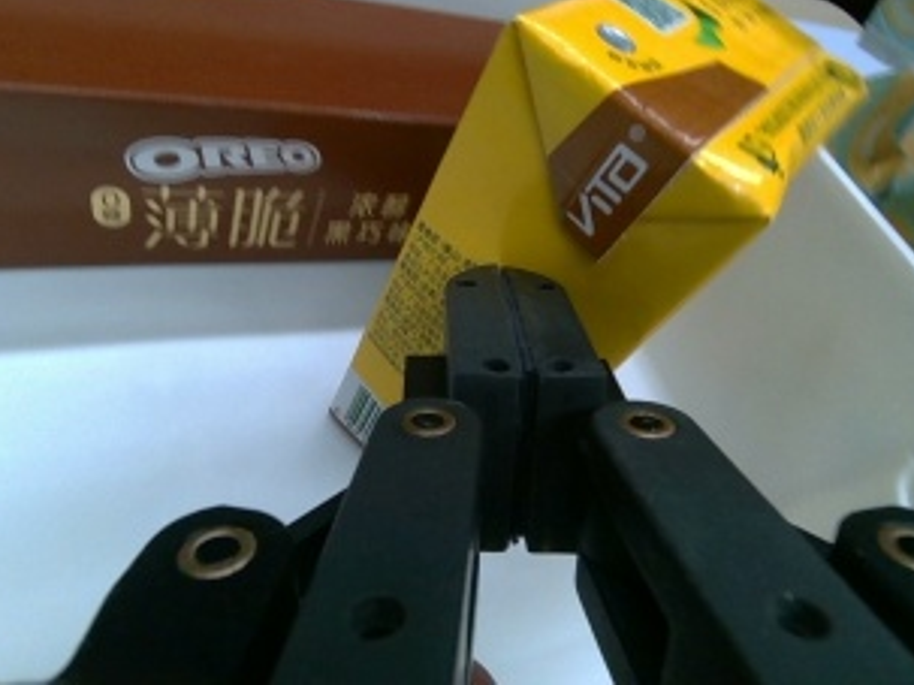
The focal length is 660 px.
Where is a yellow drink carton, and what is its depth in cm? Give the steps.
Location: (656, 104)
Edges: (453, 140), (677, 304)
Apparent span = √((677 − 453)² + (304 − 140)²) = 278 px
Actual span ≈ 3.9 cm
Distance = focal length × actual span ÷ apparent span = 660 × 3.9 ÷ 278 = 9.3 cm
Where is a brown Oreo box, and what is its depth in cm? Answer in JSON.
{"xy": [85, 113], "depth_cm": 12.6}
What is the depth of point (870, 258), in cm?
14.5
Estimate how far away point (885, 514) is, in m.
0.063
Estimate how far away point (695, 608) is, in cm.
5.2
